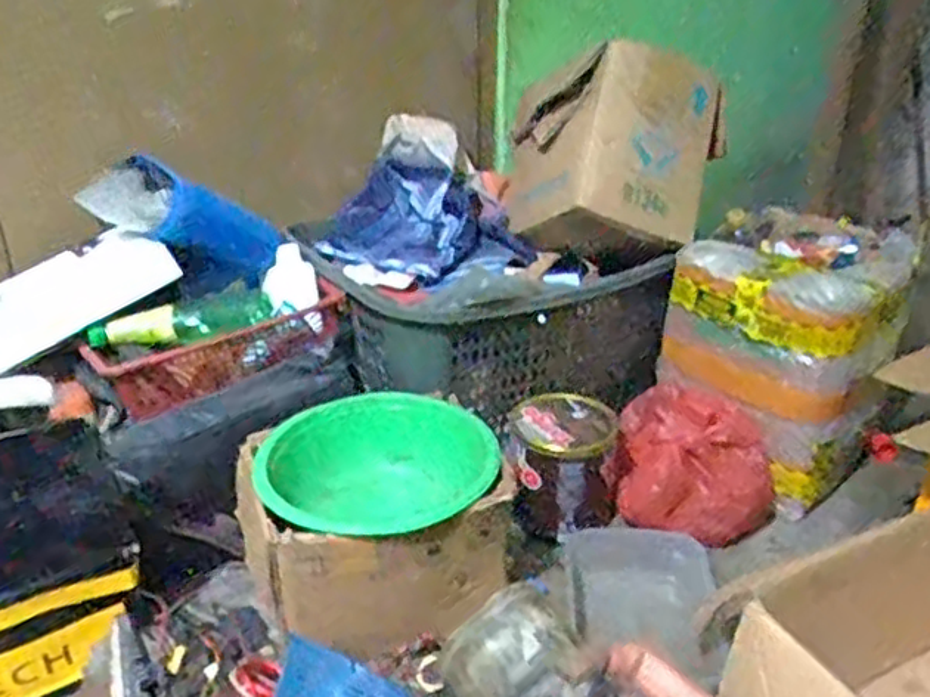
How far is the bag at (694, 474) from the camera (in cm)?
119.8
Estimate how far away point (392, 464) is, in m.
0.956
